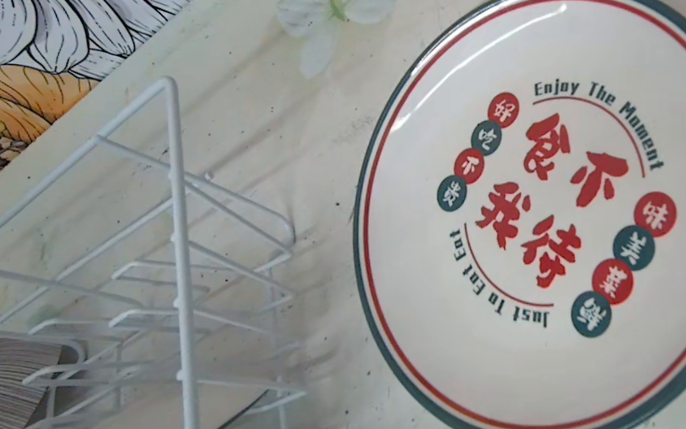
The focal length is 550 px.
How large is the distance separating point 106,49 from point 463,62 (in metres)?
0.44

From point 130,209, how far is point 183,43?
137 millimetres

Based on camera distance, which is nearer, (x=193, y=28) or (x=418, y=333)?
(x=418, y=333)

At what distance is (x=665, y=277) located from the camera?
0.20m

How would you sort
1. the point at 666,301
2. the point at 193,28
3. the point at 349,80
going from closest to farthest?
the point at 666,301, the point at 349,80, the point at 193,28

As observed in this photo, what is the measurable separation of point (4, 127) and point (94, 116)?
161 mm

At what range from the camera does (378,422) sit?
29.8 centimetres

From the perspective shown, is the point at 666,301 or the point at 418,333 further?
the point at 418,333

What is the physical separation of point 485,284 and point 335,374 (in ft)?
0.35

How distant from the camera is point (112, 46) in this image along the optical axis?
1.987 feet

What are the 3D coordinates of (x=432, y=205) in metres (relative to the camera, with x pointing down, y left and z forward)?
(-0.004, -0.049, 0.291)

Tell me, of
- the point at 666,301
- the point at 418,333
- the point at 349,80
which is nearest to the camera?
the point at 666,301

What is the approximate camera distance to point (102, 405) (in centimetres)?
48.4

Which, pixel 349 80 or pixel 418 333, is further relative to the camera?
pixel 349 80

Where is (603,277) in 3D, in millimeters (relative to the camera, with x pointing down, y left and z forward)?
(27, -113, 221)

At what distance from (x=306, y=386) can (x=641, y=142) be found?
0.23m

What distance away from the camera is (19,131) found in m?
0.71

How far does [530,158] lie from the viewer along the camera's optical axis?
25.6 cm

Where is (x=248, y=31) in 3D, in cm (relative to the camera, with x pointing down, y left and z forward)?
(-13.5, 6.8, 45.5)

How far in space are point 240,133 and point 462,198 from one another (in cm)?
20.7

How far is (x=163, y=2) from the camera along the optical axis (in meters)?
0.56

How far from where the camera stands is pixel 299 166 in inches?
15.01

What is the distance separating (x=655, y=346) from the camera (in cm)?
19.4
